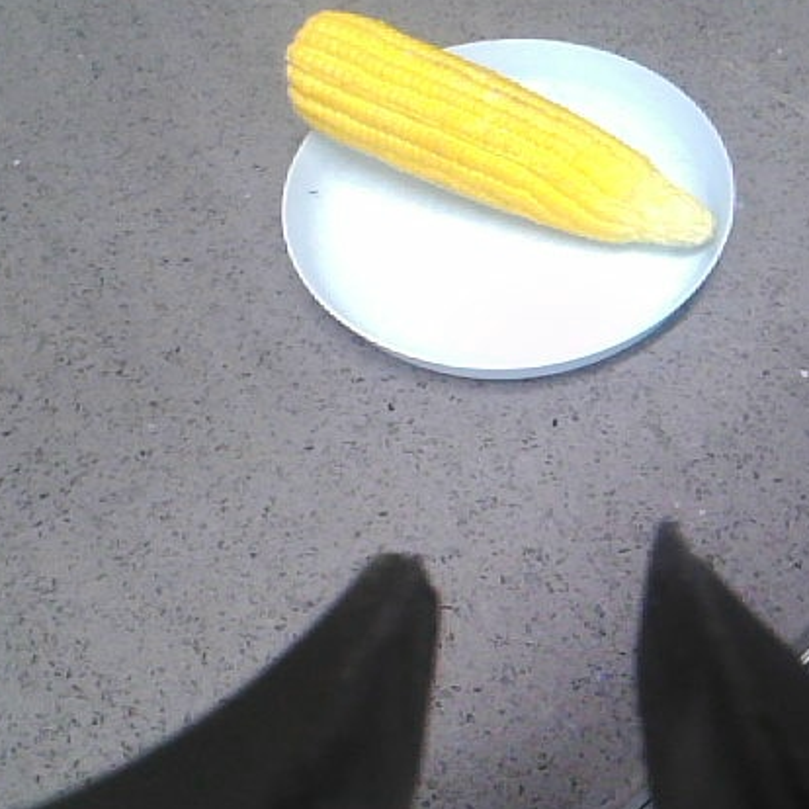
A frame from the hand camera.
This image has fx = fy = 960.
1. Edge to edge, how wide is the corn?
~46 millimeters.
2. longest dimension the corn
~182 millimeters.
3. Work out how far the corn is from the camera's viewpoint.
~370 millimeters.
